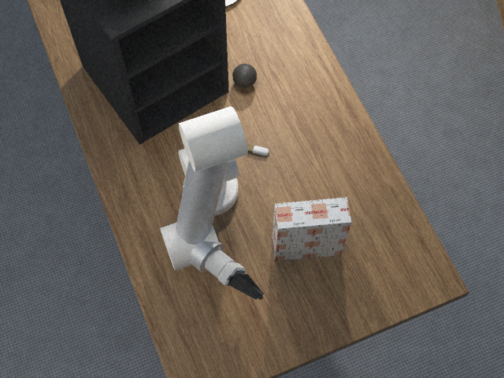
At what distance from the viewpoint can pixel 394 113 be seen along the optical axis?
9.808 feet

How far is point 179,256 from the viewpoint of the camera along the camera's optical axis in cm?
173.4

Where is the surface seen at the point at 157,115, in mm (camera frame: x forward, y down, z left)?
(2018, -197, 252)

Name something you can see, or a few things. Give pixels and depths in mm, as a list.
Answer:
- ball (244, 75): 2019 mm

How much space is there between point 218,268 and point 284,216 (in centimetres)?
19.4

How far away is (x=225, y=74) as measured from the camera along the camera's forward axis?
1.982 m

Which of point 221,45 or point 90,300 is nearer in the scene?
point 221,45

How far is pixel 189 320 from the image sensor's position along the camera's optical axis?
5.889 feet

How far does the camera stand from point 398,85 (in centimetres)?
304.6

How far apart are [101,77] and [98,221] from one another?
0.964m

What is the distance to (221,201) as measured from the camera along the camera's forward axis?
1890mm

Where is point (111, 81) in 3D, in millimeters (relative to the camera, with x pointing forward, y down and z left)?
(1845, -263, 344)

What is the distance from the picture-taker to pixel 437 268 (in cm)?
185.3

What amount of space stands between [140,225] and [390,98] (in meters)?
1.472

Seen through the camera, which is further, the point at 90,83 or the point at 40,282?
the point at 40,282

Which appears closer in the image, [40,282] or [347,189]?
[347,189]

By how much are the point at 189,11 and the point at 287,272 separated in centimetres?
67.4

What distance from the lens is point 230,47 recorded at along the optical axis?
2132 mm
